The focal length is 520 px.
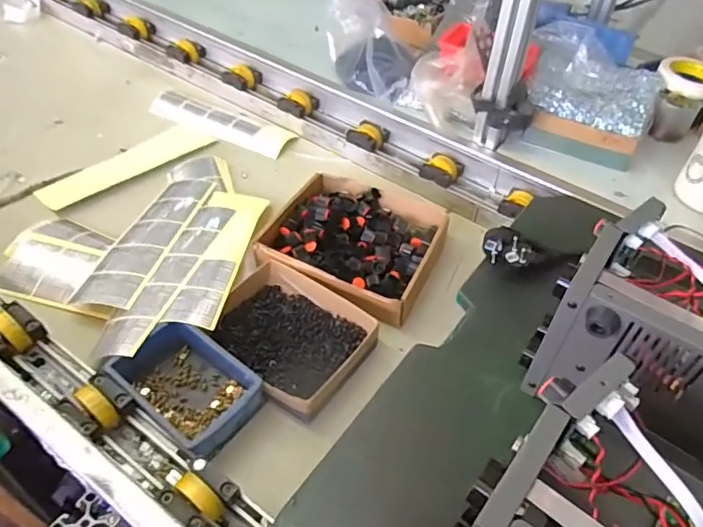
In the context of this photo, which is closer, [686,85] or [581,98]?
[581,98]

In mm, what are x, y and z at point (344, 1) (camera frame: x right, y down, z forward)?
(-8, -372, 748)

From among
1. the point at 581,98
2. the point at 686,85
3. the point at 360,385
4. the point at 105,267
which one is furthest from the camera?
the point at 686,85

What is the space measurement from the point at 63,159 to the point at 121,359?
0.518m

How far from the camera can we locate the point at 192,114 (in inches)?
38.22

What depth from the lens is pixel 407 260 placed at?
686mm

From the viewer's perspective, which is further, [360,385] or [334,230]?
[334,230]

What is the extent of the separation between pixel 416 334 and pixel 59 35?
1100mm

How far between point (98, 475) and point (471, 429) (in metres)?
0.319

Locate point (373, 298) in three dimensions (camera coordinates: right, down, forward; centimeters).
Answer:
(2.7, 4.2, 62.8)

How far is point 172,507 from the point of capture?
460 mm

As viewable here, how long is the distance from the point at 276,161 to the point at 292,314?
1.128 feet

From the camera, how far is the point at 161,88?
1.070 m

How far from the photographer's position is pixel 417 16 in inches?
44.59

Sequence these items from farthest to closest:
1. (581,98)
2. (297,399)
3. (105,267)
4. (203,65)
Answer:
(203,65) → (581,98) → (105,267) → (297,399)

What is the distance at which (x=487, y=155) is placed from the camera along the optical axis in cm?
80.7

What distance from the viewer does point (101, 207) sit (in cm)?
81.8

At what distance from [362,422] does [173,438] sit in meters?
0.186

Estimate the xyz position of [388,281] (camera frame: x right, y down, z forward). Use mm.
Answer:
(47, 23, 656)

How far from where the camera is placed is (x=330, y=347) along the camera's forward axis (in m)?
0.608

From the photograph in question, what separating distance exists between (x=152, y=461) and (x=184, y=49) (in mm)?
827

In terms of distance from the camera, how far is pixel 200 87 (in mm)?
1043

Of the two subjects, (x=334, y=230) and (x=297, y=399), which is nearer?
(x=297, y=399)
